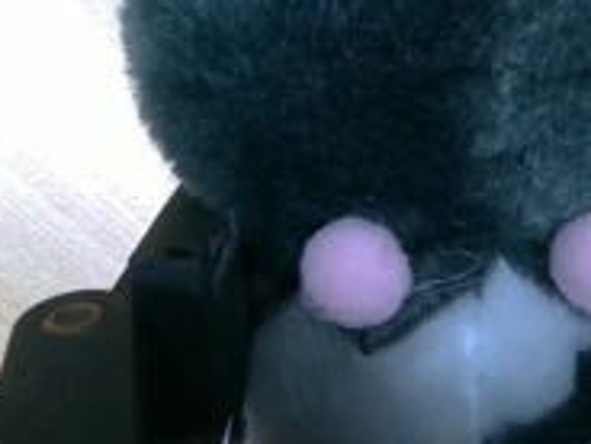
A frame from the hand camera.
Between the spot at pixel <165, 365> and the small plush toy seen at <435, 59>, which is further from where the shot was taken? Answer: The spot at pixel <165, 365>.
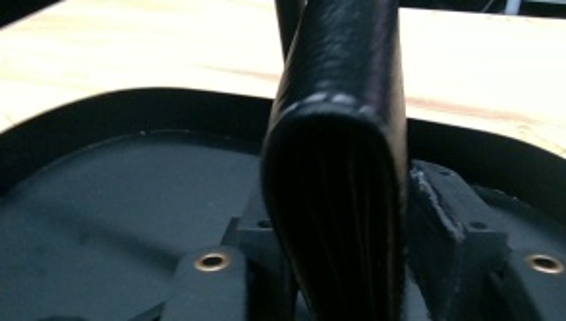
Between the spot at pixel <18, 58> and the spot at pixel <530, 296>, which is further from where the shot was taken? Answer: The spot at pixel <18, 58>.
